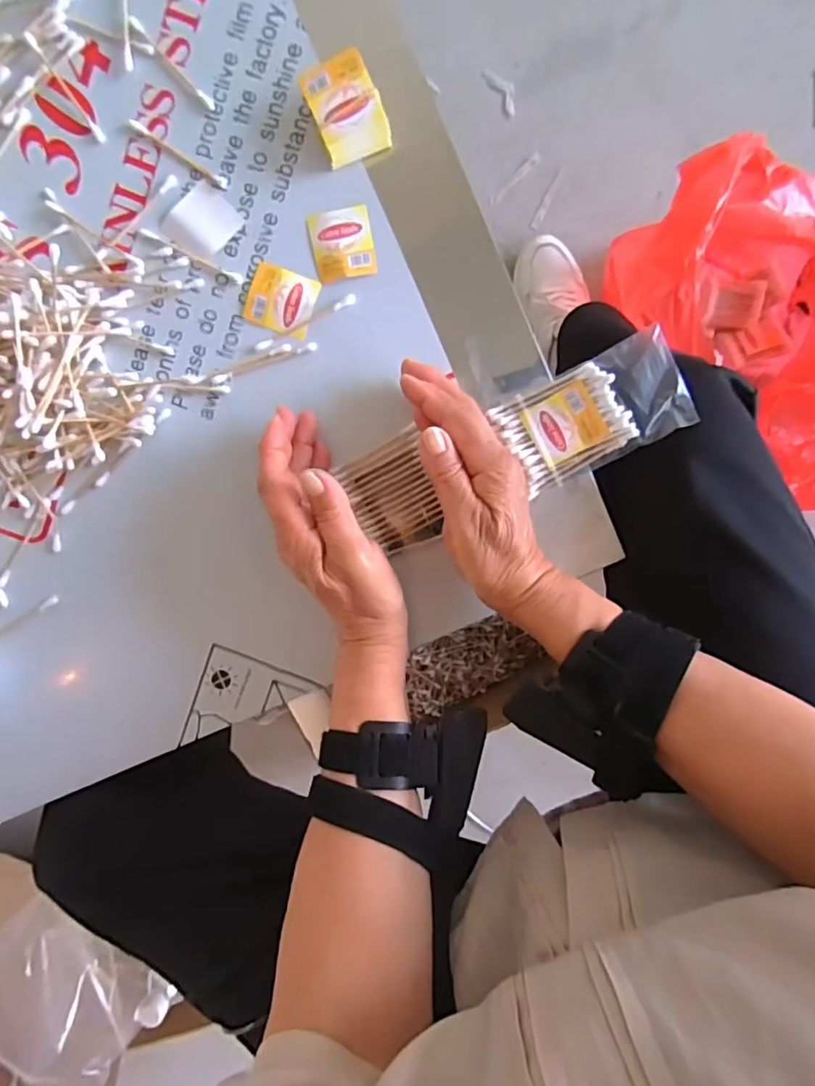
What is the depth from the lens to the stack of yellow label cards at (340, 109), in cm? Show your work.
Edge pixels: (325, 60), (366, 159)
True span parallel to the image plane: about 6.6 cm
Span in the image = sqrt((366 - 325)^2 + (159 - 60)^2) = 107 px
Focal length: about 570 px
Distance = focal length * true span / span in the image = 570 * 6.6 / 107 = 35.2 cm
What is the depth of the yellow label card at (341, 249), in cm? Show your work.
Edge pixels: (335, 209), (349, 279)
True span parallel to the image plane: about 4.6 cm
Span in the image = sqrt((349 - 335)^2 + (279 - 209)^2) = 71 px
Distance = focal length * true span / span in the image = 570 * 4.6 / 71 = 36.9 cm
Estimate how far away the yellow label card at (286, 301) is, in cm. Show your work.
Edge pixels: (247, 290), (312, 313)
True span parallel to the image plane: about 4.6 cm
Span in the image = sqrt((312 - 247)^2 + (313 - 290)^2) = 69 px
Distance = focal length * true span / span in the image = 570 * 4.6 / 69 = 38.0 cm
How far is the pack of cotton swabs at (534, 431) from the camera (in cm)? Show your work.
Edge pixels: (352, 511), (681, 376)
True span parallel to the image plane: about 23.4 cm
Span in the image = sqrt((681 - 352)^2 + (511 - 376)^2) = 356 px
Distance = focal length * true span / span in the image = 570 * 23.4 / 356 = 37.5 cm
